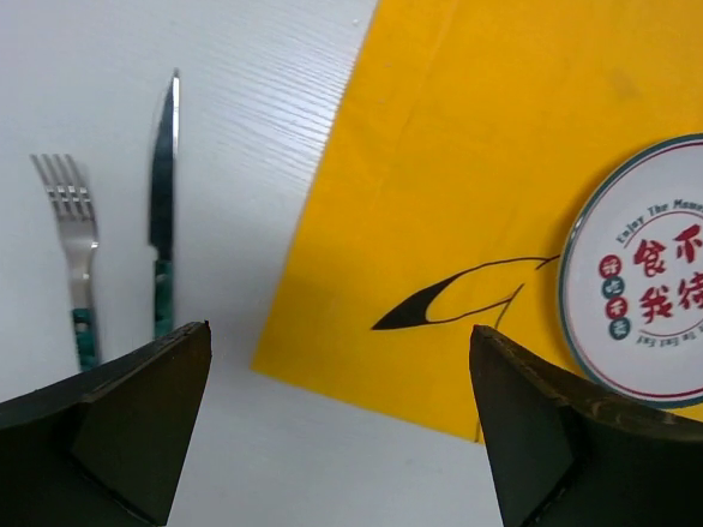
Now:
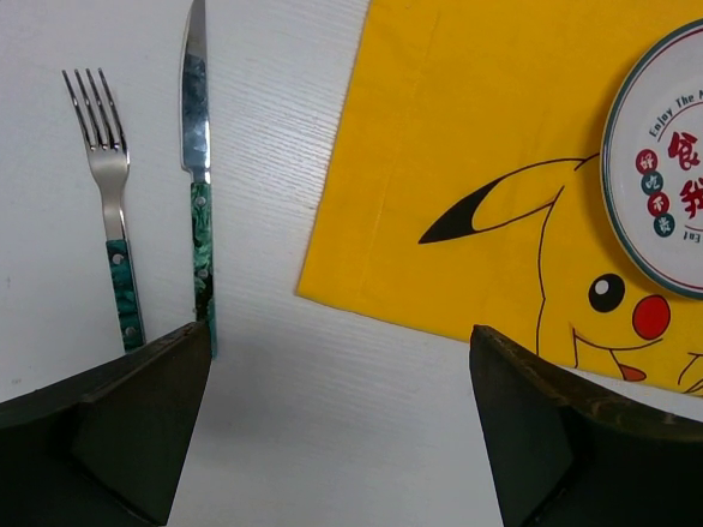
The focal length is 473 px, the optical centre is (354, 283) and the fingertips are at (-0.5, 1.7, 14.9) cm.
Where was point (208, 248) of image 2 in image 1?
[169, 322]
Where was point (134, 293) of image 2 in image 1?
[96, 360]
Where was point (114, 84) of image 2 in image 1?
[84, 169]
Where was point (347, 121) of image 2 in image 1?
[311, 211]
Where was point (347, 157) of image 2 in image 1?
[308, 245]
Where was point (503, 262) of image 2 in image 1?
[453, 352]
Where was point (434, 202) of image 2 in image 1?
[391, 292]
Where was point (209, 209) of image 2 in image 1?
[171, 287]
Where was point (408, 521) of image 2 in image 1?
out of view
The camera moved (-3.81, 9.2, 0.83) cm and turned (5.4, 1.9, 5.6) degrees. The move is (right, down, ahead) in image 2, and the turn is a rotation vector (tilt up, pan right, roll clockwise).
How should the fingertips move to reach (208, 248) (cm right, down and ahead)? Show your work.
Match in image 1: (169, 322)
Lens distortion: small
With the camera's turn undone = (169, 322) rotated by (-5.4, -1.9, -5.6) degrees = (155, 387)
Parallax in y = 387 - 248 = 139 px
Pixels from centre = 387 - 283 = 104 px
Depth = (focal length * move down - pixels from centre * move ahead) / parallax = (473 * 9.2 - 104 * 0.83) / 139 = (4351.6 - 86.32) / 139 = 4265.28 / 139 = 30.7 cm
Right of the camera = (x - centre x) * depth / focal length = (208 - 354) * 30.7 / 473 = -9.5 cm
Down from the camera = (y - centre y) * depth / focal length = (248 - 283) * 30.7 / 473 = -2.3 cm
From the fingertips = (right, down, depth) - fingertips = (-9.5, -2.3, 30.7) - (-0.5, 1.7, 14.9) = (-9.0, -4.0, 15.8) cm
Would closing now pinch that exact spot? no
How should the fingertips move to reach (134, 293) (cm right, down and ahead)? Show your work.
Match in image 1: (96, 360)
Lens distortion: small
With the camera's turn undone = (96, 360) rotated by (-5.4, -1.9, -5.6) degrees = (80, 435)
Parallax in y = 435 - 293 = 142 px
Pixels from centre = 435 - 283 = 152 px
Depth = (focal length * move down - pixels from centre * move ahead) / parallax = (473 * 9.2 - 152 * 0.83) / 142 = (4351.6 - 126.16) / 142 = 4225.44 / 142 = 29.8 cm
Right of the camera = (x - centre x) * depth / focal length = (134 - 354) * 29.8 / 473 = -13.9 cm
Down from the camera = (y - centre y) * depth / focal length = (293 - 283) * 29.8 / 473 = 0.6 cm
From the fingertips = (right, down, depth) - fingertips = (-13.9, 0.6, 29.8) - (-0.5, 1.7, 14.9) = (-13.4, -1.1, 14.9) cm
Would closing now pinch that exact spot? no
